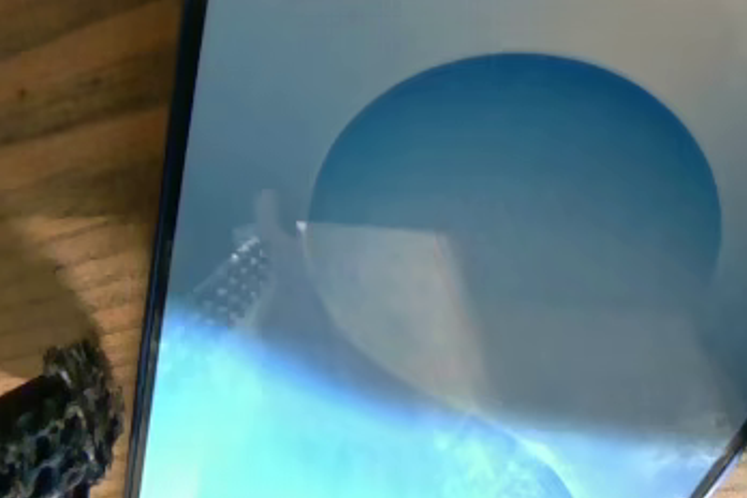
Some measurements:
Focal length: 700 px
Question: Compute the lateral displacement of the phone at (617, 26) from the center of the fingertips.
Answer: 0.7 inches right

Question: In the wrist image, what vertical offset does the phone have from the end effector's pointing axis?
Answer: 2.1 inches up

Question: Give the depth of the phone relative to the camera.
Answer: 2.6 inches

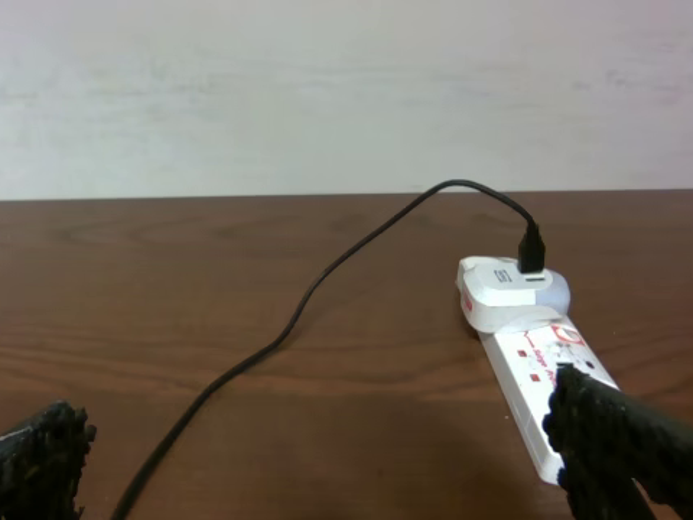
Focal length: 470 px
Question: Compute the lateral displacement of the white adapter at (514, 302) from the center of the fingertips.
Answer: 5.7 inches right

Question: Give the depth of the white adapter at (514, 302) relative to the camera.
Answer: 12.3 inches

